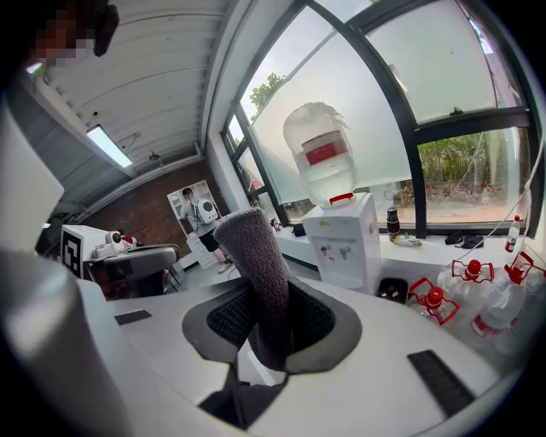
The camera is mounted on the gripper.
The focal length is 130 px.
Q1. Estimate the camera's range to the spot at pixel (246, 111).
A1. 1.607 m

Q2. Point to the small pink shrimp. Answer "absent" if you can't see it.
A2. absent

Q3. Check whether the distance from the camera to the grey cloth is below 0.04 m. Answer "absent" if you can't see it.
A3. no

